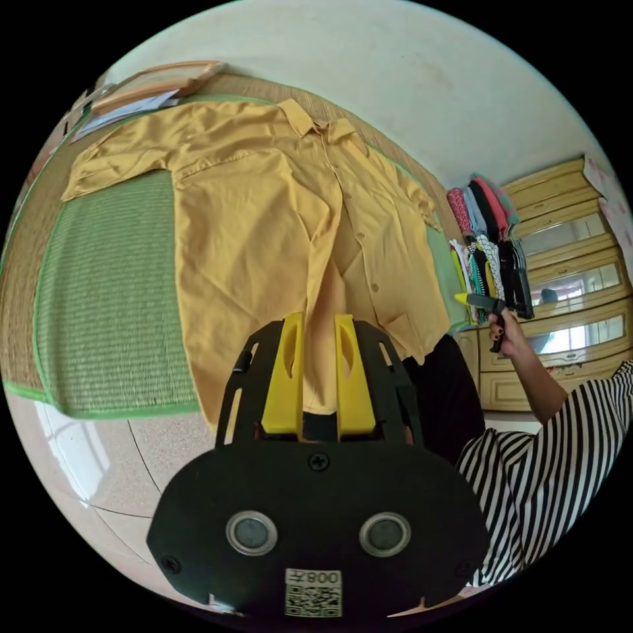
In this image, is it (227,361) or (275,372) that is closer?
(275,372)

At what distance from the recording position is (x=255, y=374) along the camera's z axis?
0.263ft

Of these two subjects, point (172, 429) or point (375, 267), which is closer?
point (375, 267)

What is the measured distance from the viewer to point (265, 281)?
0.657 feet

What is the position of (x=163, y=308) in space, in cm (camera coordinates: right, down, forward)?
(-15.2, -1.4, 14.3)

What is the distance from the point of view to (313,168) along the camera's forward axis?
0.896 feet

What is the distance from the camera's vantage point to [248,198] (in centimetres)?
20.3

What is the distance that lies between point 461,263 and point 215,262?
0.789 meters

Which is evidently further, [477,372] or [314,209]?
[477,372]

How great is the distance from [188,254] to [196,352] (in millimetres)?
103

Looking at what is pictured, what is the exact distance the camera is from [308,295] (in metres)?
0.222

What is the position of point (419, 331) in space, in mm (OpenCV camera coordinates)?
(205, 19, 346)

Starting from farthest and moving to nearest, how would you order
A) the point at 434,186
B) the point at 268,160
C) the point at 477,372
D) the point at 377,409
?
the point at 477,372, the point at 434,186, the point at 268,160, the point at 377,409

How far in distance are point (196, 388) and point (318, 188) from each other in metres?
0.336

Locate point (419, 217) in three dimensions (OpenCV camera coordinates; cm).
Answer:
(29.0, -30.1, 43.6)

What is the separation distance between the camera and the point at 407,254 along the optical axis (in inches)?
14.69

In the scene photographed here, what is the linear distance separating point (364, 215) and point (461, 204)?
0.945 meters

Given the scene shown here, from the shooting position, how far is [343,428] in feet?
0.202

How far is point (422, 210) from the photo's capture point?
0.473 meters

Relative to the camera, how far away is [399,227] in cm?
37.7

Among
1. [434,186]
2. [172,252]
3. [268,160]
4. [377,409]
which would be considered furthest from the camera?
[434,186]

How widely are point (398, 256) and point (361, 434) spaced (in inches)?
14.66

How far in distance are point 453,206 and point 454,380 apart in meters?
1.001
